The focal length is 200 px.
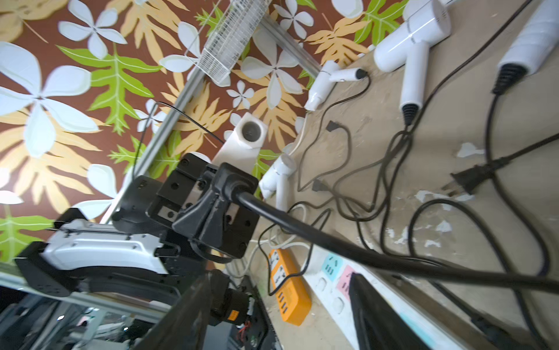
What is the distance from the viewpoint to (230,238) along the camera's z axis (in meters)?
0.191

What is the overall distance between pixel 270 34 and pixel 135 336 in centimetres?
154.2

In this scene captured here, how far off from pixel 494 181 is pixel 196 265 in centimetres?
37.7

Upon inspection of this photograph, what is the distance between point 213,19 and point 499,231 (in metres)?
0.857

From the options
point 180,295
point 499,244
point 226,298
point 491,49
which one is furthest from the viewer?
point 226,298

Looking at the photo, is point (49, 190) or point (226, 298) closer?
point (226, 298)

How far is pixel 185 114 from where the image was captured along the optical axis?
0.638 meters

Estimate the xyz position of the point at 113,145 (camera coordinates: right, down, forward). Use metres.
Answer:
(-0.504, -0.082, 0.600)

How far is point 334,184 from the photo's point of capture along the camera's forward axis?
1.411 ft

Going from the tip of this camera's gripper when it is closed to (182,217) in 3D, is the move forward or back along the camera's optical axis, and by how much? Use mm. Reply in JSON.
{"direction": "forward", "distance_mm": 64}

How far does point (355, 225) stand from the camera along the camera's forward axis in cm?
33.9

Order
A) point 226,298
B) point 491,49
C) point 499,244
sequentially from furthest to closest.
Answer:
point 226,298, point 491,49, point 499,244

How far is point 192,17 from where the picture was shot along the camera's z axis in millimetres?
653

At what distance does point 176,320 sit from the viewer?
66 millimetres

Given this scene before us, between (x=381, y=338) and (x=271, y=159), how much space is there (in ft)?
2.468

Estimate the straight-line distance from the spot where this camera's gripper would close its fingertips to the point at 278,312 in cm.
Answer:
36.9

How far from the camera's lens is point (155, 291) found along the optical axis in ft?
1.212

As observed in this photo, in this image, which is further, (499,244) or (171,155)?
(171,155)

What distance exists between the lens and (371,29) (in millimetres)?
575

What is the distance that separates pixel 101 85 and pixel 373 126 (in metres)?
0.758

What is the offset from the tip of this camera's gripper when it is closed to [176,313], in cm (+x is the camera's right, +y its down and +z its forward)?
(-3.7, -0.5, -2.6)

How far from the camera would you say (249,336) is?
1.382 feet

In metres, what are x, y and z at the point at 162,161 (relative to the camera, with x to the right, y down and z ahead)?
(-0.388, -0.041, 0.654)

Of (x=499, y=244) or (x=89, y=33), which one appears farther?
(x=89, y=33)

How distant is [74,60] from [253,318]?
802 mm

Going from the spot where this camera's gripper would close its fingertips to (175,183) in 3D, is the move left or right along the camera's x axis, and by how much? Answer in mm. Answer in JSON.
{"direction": "left", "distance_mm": 103}

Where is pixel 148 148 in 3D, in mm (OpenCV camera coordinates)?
(-407, -75, 615)
